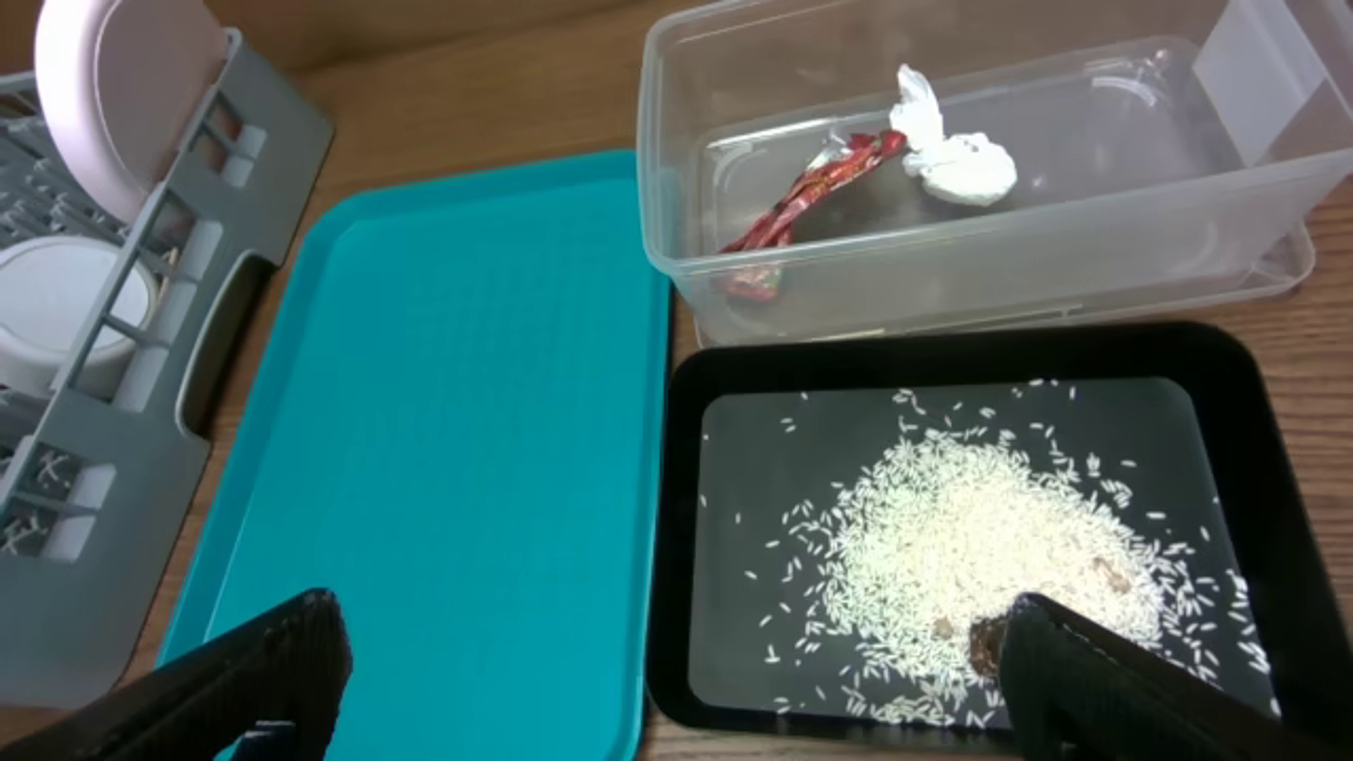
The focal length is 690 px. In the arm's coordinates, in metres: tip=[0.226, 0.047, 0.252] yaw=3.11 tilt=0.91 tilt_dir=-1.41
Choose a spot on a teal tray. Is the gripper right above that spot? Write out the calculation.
Teal tray: pixel (438, 485)
Going straight down, the gripper lands at: (803, 689)
Gap right in the image ≈ -0.214 m
Gap up in the image ≈ 0.114 m
Image right, in the arm's axes = (cos(yaw), sin(yaw)) = (cos(3.11), sin(3.11)) = (-1.000, 0.032)
Image up, in the arm's axes = (-sin(yaw), cos(yaw)) = (-0.032, -1.000)
Move = gap right × image right + gap up × image up = -0.214 × (-1.000, 0.032) + 0.114 × (-0.032, -1.000) = (0.210, -0.121) m
Goal = tip + move = (0.226, 0.047) + (0.210, -0.121) = (0.436, -0.074) m
Length of the move = √(0.210² + (-0.121)²) = 0.242 m
Lined up (within 0.02 m)? 0.242 ≥ 0.02, so no
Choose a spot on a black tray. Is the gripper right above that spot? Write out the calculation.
Black tray: pixel (1148, 368)
Going straight down, the gripper lands at: (803, 689)
Gap right in the image ≈ 0.181 m
Gap up in the image ≈ 0.146 m
Image right, in the arm's axes = (cos(yaw), sin(yaw)) = (cos(3.11), sin(3.11)) = (-1.000, 0.032)
Image up, in the arm's axes = (-sin(yaw), cos(yaw)) = (-0.032, -1.000)
Move = gap right × image right + gap up × image up = 0.181 × (-1.000, 0.032) + 0.146 × (-0.032, -1.000) = (-0.186, -0.140) m
Goal = tip + move = (0.226, 0.047) + (-0.186, -0.140) = (0.040, -0.093) m
Length of the move = √((-0.186)² + (-0.140)²) = 0.233 m
Lined up (within 0.02 m)? 0.233 ≥ 0.02, so no
